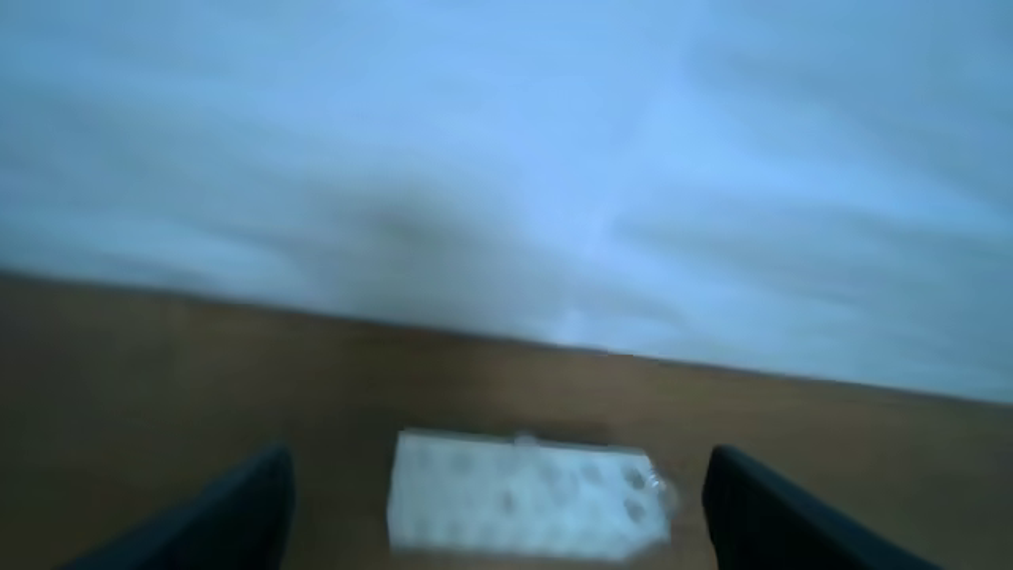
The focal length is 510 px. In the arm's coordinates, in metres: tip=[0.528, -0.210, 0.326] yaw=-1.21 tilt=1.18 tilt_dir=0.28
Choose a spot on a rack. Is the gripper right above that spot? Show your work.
Rack: pixel (532, 497)
Going straight down, the gripper lands: below the picture
Gap right in the picture ≈ 0.055 m
Gap up in the picture ≈ 0.078 m
Picture right, in the arm's axes = (cos(yaw), sin(yaw)) = (cos(-1.21), sin(-1.21)) = (0.353, -0.936)
Picture up, in the arm's axes = (-sin(yaw), cos(yaw)) = (0.936, 0.353)
Move = gap right × picture right + gap up × picture up = 0.055 × (0.353, -0.936) + 0.078 × (0.936, 0.353) = (0.092, -0.024) m
New position = tip + move = (0.528, -0.210) + (0.092, -0.024) = (0.620, -0.234) m
Distance to move = √(0.092² + (-0.024)²) = 0.095 m
Lined up (within 0.02 m)? 0.095 ≥ 0.02, so no
